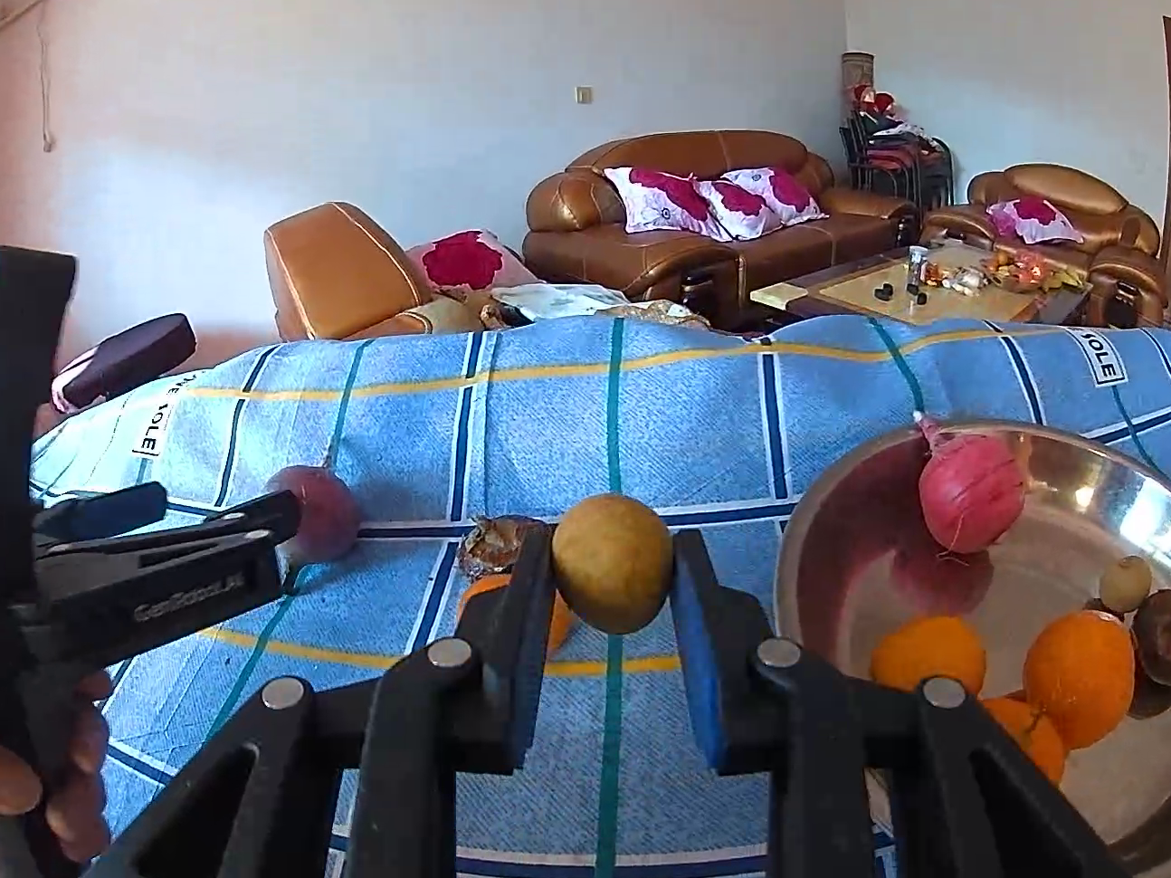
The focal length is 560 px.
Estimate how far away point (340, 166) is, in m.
2.005
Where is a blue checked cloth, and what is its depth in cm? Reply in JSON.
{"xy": [583, 852], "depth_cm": 12.4}
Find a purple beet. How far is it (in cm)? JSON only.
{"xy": [327, 533], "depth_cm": 22.9}
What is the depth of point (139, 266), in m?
1.616
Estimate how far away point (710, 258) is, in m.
2.059
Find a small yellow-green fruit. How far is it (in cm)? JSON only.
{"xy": [608, 546], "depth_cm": 10.7}
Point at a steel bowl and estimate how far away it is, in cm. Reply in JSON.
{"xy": [864, 509], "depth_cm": 21.5}
